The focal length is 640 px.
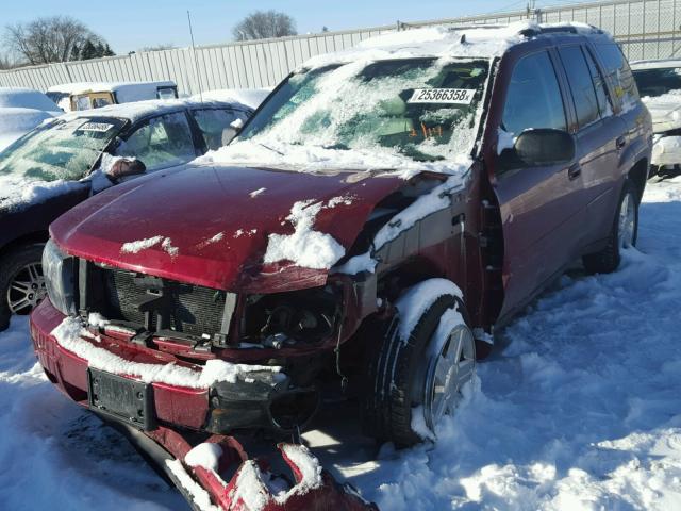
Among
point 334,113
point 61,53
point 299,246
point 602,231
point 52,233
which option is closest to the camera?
point 299,246

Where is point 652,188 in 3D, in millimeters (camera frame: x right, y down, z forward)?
(4330, -922, 8938)

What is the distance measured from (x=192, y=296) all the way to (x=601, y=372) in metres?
2.39

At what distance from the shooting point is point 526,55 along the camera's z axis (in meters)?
3.86

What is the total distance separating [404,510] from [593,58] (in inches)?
150

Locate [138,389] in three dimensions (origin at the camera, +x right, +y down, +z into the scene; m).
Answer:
(-0.78, 0.51, 2.48)

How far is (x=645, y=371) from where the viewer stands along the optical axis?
366 cm

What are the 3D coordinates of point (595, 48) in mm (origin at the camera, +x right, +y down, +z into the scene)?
(1978, -1607, 5004)

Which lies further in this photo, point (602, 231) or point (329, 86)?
point (602, 231)

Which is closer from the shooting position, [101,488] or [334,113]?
[101,488]

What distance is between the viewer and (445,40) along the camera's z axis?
159 inches

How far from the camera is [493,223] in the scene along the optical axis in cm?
337

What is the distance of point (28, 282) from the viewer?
477cm

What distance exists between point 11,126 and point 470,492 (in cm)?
1262

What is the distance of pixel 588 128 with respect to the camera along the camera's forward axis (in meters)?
4.43

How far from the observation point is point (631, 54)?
53.4ft

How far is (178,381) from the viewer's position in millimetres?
2430

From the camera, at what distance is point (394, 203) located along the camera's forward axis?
2.89 m

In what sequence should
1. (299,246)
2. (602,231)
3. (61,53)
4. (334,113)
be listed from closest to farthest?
1. (299,246)
2. (334,113)
3. (602,231)
4. (61,53)

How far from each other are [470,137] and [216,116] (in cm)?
371

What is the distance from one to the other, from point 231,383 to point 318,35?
67.3ft

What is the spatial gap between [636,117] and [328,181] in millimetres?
3639

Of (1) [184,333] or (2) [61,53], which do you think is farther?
(2) [61,53]
